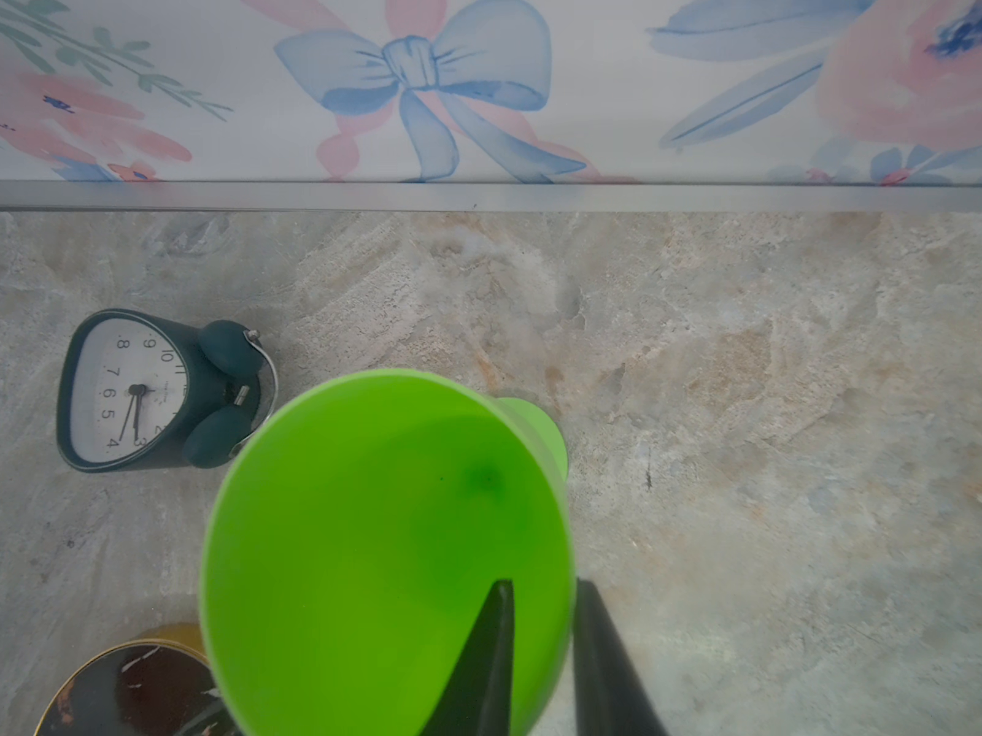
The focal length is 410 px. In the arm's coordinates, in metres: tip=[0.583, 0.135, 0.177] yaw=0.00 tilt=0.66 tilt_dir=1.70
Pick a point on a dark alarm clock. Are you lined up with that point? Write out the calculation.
Dark alarm clock: pixel (158, 389)
Going straight down, the gripper lands at: (564, 507)
Error right in the image ≈ -0.224 m
Error up in the image ≈ 0.064 m
Image right, in the arm's axes = (cos(yaw), sin(yaw)) = (cos(0.00), sin(0.00)) = (1.000, 0.000)
Image up, in the arm's axes = (-sin(yaw), cos(yaw)) = (0.000, 1.000)
Move = error right × image right + error up × image up = -0.224 × (1.000, 0.000) + 0.064 × (0.000, 1.000) = (-0.224, 0.064) m
Goal = tip + move = (0.583, 0.135) + (-0.224, 0.064) = (0.359, 0.199) m
Distance to move = √((-0.224)² + 0.064²) = 0.233 m
Lined up (within 0.02 m)? 0.233 ≥ 0.02, so no
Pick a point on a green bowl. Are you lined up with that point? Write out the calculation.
Green bowl: pixel (310, 632)
Going straight down, the gripper lands at: (564, 507)
Error right in the image ≈ -0.059 m
Error up in the image ≈ -0.011 m
Image right, in the arm's axes = (cos(yaw), sin(yaw)) = (cos(0.00), sin(0.00)) = (1.000, 0.000)
Image up, in the arm's axes = (-sin(yaw), cos(yaw)) = (0.000, 1.000)
Move = error right × image right + error up × image up = -0.059 × (1.000, 0.000) + (-0.011) × (0.000, 1.000) = (-0.059, -0.011) m
Goal = tip + move = (0.583, 0.135) + (-0.059, -0.011) = (0.524, 0.124) m
Distance to move = √((-0.059)² + (-0.011)²) = 0.060 m
Lined up (within 0.02 m)? 0.060 ≥ 0.02, so no
